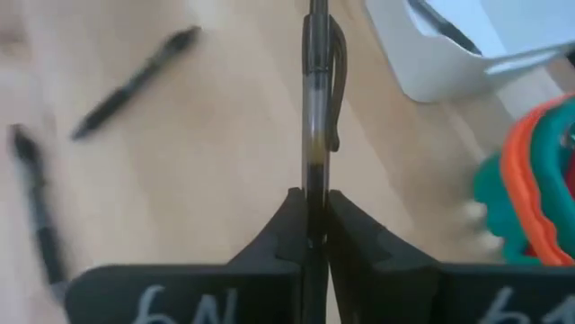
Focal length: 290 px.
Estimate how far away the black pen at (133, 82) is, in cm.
24.3
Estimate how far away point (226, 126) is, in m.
0.24
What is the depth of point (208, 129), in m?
0.24
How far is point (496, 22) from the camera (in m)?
0.29
